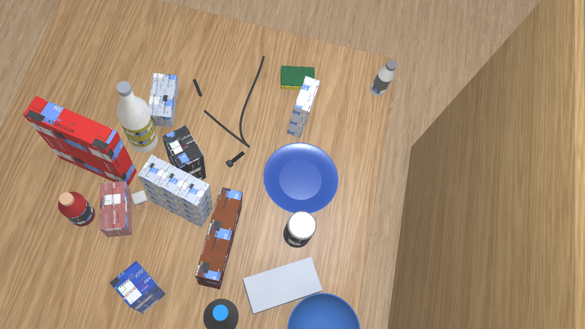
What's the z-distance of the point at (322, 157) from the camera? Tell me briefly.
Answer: Depth: 145 centimeters.
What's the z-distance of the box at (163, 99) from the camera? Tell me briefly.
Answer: Depth: 139 centimeters.
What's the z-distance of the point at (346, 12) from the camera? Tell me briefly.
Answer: Depth: 239 centimeters.
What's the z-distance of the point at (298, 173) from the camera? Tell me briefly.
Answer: Depth: 143 centimeters.
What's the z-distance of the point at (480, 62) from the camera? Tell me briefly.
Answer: Depth: 238 centimeters.
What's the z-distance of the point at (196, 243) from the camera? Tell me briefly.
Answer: Depth: 134 centimeters.
